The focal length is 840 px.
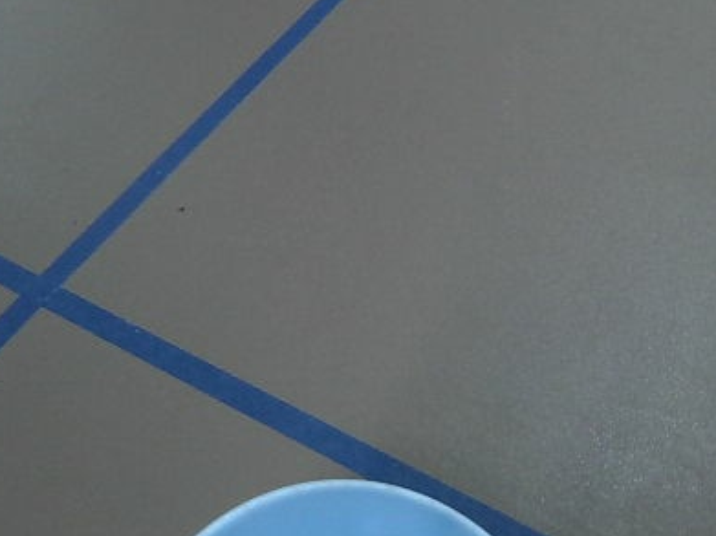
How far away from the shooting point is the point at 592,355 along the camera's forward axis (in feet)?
0.90

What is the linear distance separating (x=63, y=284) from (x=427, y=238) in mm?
131

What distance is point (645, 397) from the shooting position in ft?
0.87

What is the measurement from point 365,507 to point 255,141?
0.21m

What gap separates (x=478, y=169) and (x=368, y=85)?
65 mm

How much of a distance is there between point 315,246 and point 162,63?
5.03 inches

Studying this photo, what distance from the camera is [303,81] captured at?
0.36 m

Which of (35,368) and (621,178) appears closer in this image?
(35,368)

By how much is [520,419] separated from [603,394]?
28mm

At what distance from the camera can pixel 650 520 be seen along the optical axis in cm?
24.0

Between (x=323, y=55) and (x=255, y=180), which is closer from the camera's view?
(x=255, y=180)

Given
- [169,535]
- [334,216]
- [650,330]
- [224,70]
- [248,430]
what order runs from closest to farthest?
1. [169,535]
2. [248,430]
3. [650,330]
4. [334,216]
5. [224,70]

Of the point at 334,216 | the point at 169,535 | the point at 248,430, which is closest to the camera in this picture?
the point at 169,535

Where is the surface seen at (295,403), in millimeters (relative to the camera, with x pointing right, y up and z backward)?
(-20, -43, -264)

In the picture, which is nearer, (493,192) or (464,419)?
(464,419)

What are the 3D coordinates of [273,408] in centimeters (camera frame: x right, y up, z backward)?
(-2.6, -4.4, -26.2)

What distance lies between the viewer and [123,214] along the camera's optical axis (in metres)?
0.32

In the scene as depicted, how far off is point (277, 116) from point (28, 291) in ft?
0.40

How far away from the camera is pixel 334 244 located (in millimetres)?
305

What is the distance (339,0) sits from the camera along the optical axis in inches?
15.69

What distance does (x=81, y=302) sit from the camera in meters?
0.29

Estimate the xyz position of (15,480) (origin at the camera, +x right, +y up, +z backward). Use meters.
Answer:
(-0.104, -0.064, -0.246)

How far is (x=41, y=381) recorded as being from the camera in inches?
10.59
